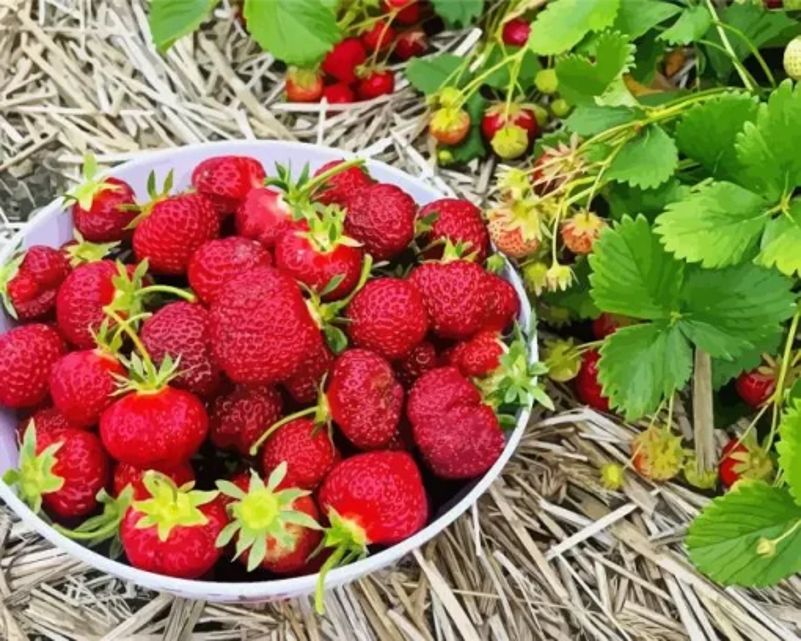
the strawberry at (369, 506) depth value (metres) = 0.592
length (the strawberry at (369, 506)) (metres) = 0.058
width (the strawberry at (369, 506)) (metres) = 0.034
